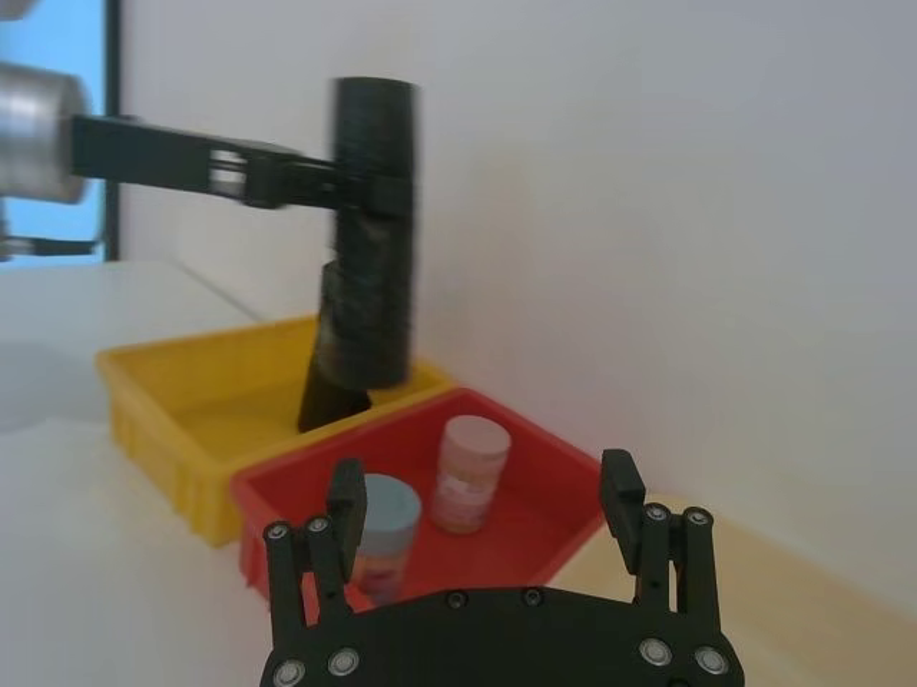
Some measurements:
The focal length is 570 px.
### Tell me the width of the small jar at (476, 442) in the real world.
Approx. 4.5 centimetres.

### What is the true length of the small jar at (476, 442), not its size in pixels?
Approx. 9.0 centimetres.

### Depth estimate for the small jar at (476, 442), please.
Approx. 41.5 centimetres.

